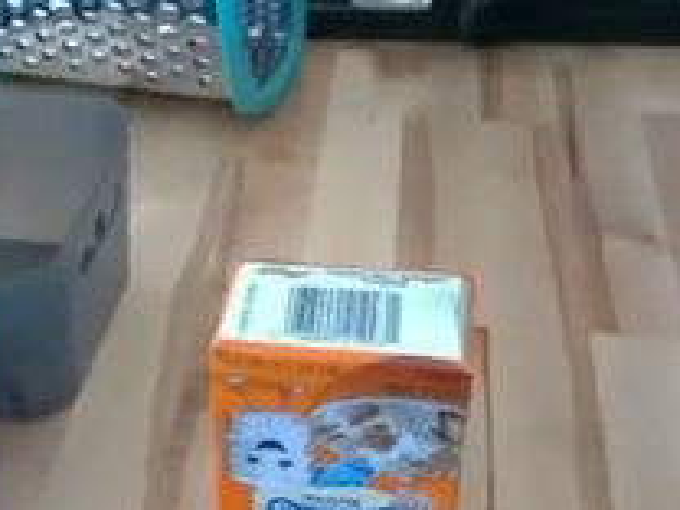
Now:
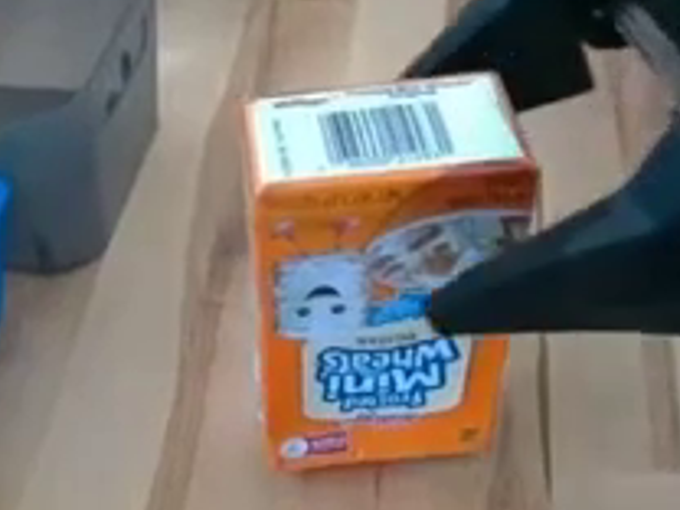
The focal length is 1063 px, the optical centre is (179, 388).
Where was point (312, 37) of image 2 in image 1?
[274, 198]
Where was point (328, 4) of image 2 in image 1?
[290, 168]
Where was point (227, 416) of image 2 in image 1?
out of view
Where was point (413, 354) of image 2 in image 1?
out of view
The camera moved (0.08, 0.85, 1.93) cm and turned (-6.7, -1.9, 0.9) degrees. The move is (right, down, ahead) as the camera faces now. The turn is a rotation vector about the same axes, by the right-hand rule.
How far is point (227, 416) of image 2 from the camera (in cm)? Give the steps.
Match in image 1: out of view, so can't triangulate
Depth by eye ≈ 38.1 cm
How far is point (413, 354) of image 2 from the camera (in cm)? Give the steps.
Match in image 1: out of view, so can't triangulate
Depth by eye ≈ 31.2 cm
